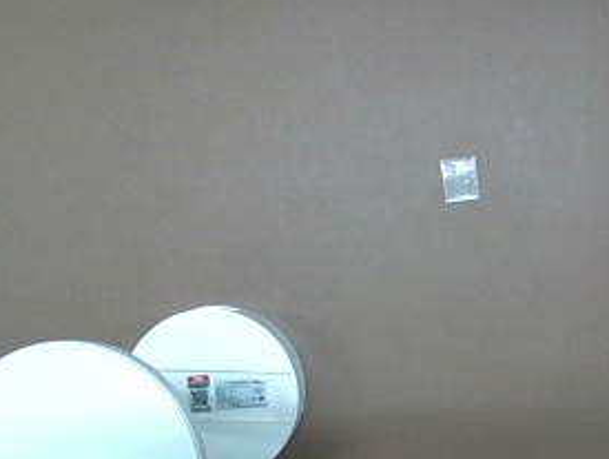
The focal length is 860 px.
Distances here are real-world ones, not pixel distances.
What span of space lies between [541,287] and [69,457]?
0.338 m

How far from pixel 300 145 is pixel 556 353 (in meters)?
0.228

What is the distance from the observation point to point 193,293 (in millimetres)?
608

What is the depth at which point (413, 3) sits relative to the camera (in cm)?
59.5

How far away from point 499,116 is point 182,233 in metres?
0.233

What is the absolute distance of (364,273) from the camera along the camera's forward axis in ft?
1.947

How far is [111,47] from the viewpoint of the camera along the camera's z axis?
62.0 centimetres

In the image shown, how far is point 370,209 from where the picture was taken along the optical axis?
1.950ft

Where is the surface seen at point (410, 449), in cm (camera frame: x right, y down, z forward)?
(7.4, 15.3, 58.5)

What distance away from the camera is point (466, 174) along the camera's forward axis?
1.926ft

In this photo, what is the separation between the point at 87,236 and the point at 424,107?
0.249 meters

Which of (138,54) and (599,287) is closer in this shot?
(599,287)

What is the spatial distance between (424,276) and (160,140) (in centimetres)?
20.4

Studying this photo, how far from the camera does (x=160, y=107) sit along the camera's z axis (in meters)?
0.614

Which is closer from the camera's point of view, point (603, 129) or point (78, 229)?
point (603, 129)

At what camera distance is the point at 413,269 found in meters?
0.589

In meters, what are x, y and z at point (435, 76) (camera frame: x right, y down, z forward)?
(0.091, -0.104, 0.592)

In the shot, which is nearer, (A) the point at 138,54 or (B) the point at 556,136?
(B) the point at 556,136

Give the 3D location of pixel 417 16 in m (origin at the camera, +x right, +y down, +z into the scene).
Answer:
(0.079, -0.145, 0.595)

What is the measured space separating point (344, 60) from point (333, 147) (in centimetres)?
6.0

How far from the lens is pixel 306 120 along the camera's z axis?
602mm
